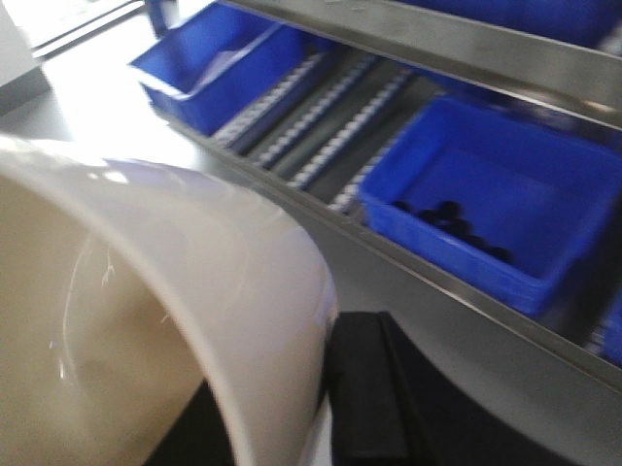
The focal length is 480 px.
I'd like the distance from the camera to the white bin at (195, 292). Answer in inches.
~3 inches
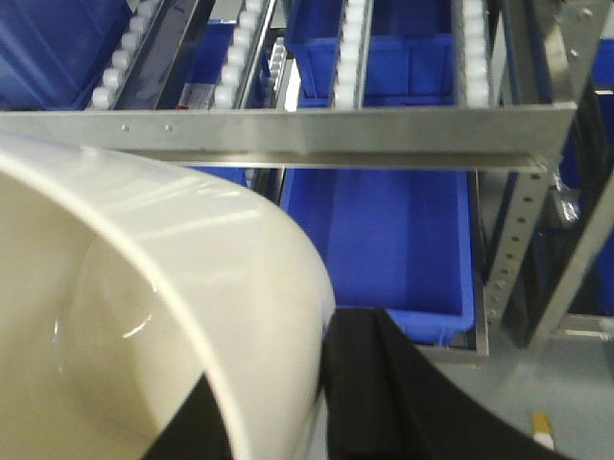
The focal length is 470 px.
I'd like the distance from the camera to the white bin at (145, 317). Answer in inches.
~7 inches
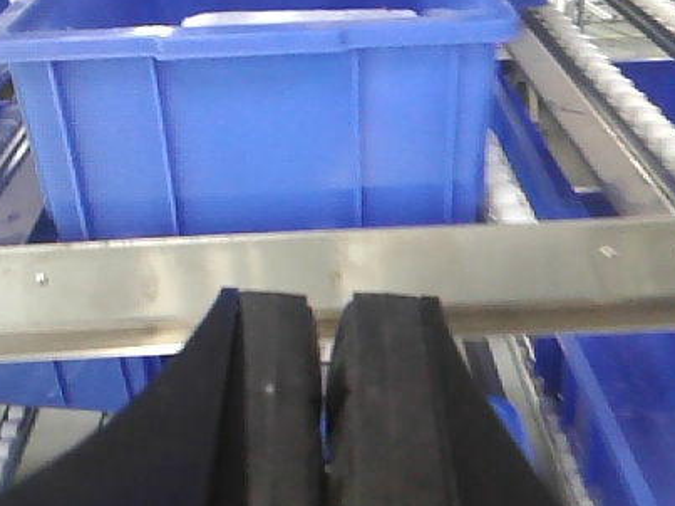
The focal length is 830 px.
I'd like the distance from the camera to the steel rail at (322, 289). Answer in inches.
~23 inches
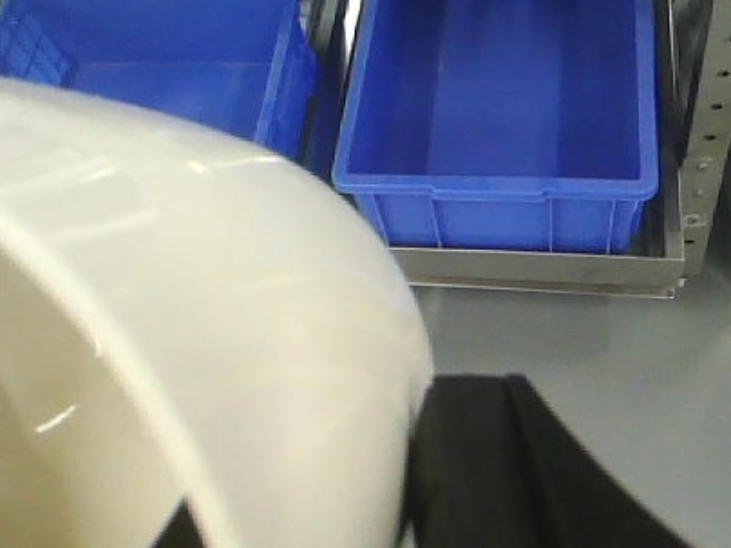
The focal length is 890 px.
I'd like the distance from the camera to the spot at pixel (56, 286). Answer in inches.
~3 inches
